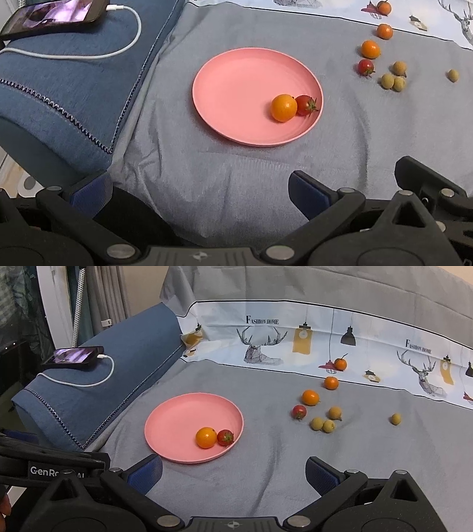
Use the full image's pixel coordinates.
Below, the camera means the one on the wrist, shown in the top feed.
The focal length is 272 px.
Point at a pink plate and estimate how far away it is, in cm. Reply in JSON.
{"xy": [238, 81], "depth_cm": 43.6}
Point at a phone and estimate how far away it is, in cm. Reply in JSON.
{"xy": [56, 15], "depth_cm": 31.4}
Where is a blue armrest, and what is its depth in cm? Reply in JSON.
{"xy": [81, 81], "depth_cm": 28.7}
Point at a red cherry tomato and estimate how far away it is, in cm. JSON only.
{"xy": [306, 105], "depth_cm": 36.9}
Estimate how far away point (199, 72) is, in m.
0.425
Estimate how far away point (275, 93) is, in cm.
41.3
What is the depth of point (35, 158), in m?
0.272
